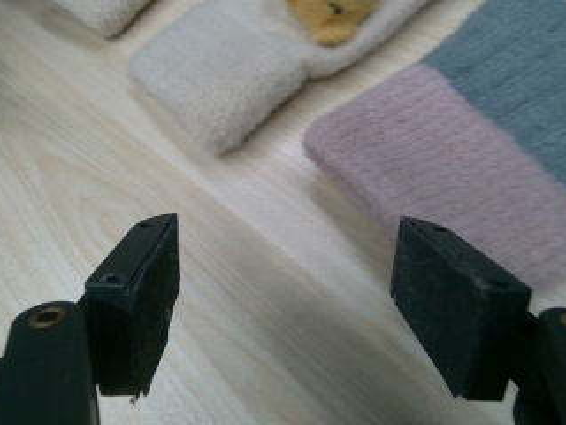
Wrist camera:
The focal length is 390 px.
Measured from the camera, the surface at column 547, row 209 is 114 mm away.
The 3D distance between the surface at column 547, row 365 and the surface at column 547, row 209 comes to 68 mm.
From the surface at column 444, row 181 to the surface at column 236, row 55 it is 98 mm.
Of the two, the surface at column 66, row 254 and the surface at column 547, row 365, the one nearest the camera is the surface at column 547, row 365.
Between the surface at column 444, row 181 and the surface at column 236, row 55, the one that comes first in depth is the surface at column 444, row 181.
